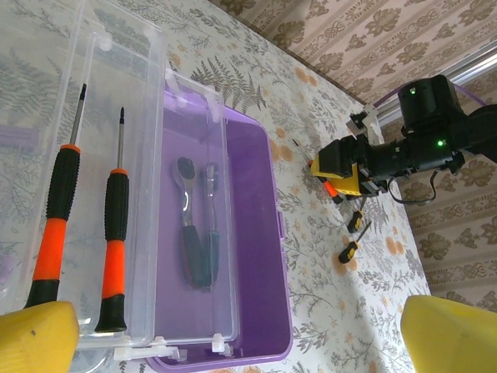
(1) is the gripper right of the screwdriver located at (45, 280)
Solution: yes
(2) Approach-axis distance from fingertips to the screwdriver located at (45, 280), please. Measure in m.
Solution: 0.04 m
